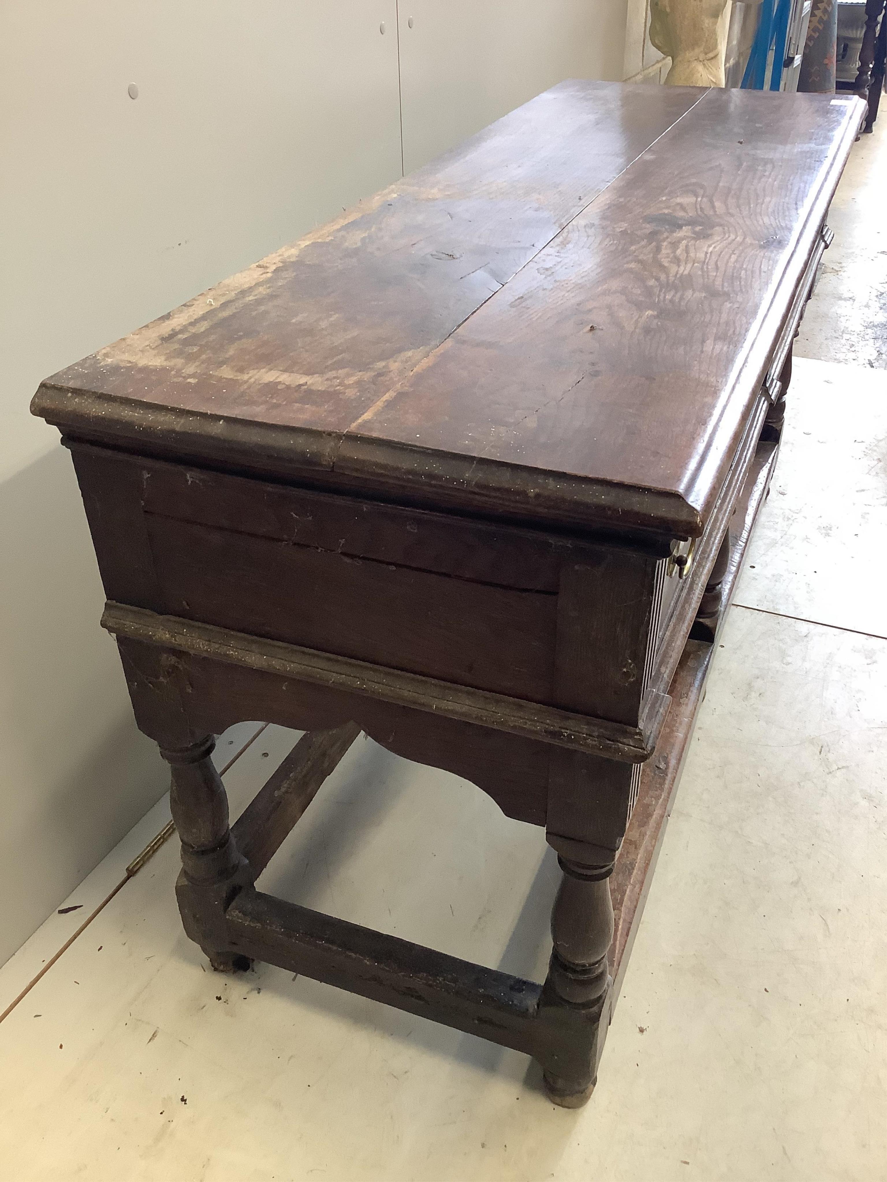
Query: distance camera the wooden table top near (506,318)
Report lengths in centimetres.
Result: 138.4cm.
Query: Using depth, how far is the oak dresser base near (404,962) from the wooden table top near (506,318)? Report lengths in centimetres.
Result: 63.7cm.
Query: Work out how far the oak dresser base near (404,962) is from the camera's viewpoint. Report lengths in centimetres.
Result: 152.0cm.
